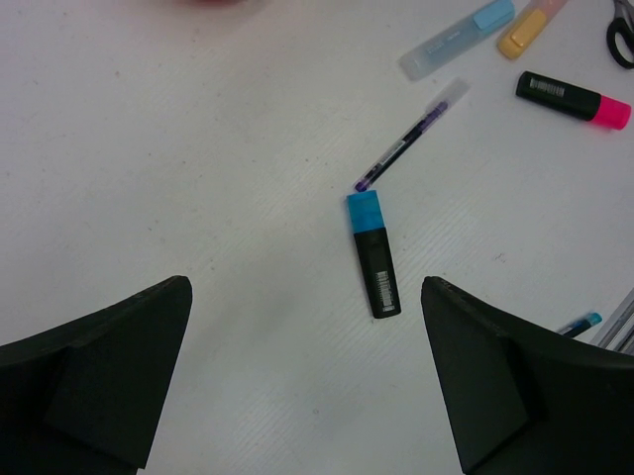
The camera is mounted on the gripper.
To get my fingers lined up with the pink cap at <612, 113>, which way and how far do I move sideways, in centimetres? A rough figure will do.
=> Looks like 27 centimetres to the right.
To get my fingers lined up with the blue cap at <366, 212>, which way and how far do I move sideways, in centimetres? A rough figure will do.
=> Looks like 4 centimetres to the right.
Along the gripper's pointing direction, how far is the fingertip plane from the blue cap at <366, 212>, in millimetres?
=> Estimated 137 millimetres.
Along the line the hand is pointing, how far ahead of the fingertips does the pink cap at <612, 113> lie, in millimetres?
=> That'd be 230 millimetres.
